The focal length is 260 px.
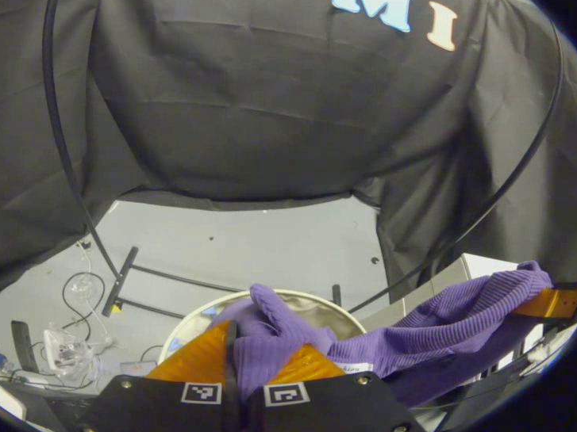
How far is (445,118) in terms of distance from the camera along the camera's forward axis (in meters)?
0.84

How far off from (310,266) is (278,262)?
137 millimetres

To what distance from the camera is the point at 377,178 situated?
50.20 inches

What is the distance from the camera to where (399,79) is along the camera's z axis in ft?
2.39

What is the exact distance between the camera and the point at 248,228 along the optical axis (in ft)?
3.67

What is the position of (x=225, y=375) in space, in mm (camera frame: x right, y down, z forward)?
(-20, 72, 79)

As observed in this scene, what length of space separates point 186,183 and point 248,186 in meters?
0.28

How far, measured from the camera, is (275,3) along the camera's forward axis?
0.49 metres

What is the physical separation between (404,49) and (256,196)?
37.55 inches

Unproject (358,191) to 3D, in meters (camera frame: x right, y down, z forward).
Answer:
(0.394, -0.147, 1.376)

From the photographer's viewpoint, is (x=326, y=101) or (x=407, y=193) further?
(x=407, y=193)

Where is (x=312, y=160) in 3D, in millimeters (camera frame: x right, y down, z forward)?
(104, -256, 1023)

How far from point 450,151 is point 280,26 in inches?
36.95

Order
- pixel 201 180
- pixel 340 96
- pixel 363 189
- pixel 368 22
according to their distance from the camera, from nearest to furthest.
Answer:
pixel 368 22, pixel 340 96, pixel 201 180, pixel 363 189

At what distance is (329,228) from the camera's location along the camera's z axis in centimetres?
122.3

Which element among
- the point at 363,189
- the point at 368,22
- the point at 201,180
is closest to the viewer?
the point at 368,22

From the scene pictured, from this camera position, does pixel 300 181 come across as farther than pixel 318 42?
Yes

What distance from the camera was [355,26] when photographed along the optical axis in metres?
0.56

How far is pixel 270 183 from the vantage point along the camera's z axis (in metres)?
1.11

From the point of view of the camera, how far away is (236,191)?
1.12 m

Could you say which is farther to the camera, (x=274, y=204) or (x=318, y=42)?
(x=274, y=204)

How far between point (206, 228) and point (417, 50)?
1187mm

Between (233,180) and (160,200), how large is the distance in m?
0.39
